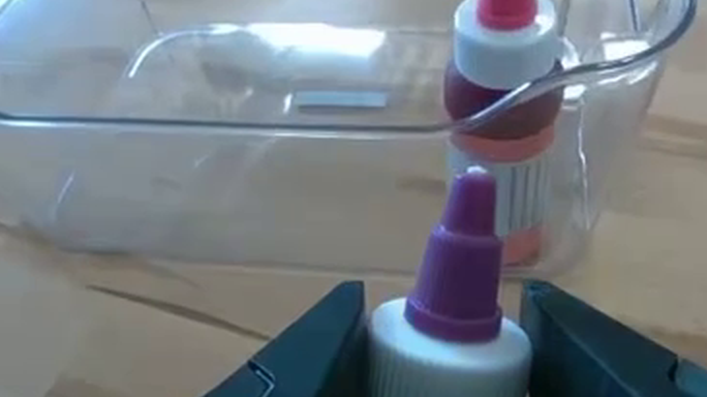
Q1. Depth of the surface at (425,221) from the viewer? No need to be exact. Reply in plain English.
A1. I'd say 25cm.

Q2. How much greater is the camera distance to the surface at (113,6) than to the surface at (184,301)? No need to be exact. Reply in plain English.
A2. 14cm behind.

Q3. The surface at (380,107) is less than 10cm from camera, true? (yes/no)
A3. No.

